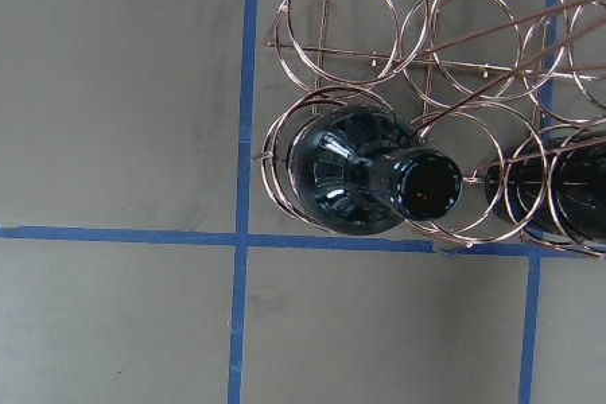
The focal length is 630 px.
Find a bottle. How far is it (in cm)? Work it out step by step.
Pixel: (360, 174)
Endpoints: (357, 105), (389, 228)
Apparent span = √((389 - 357)² + (228 - 105)²) = 127 px
Physical span ≈ 6.7 cm
Distance from the camera = focal length · physical span / apparent span = 630 · 6.7 / 127 = 33.2 cm
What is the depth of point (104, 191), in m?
0.488
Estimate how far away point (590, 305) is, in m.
0.506
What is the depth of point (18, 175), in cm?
48.5
